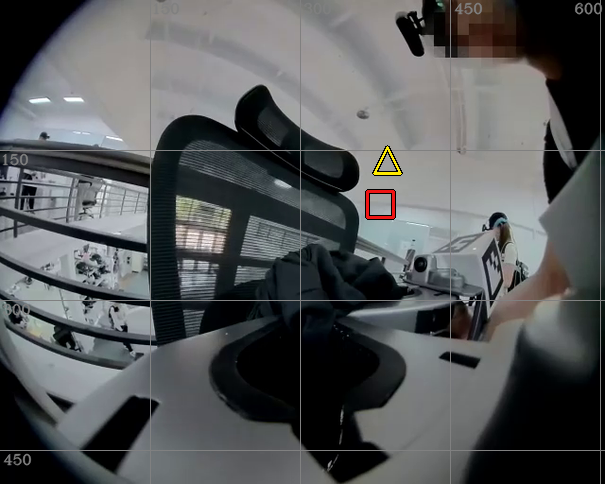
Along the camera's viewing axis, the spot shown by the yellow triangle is 294 centimetres out.
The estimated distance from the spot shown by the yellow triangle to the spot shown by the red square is 116 centimetres.
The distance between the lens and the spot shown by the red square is 319 centimetres.
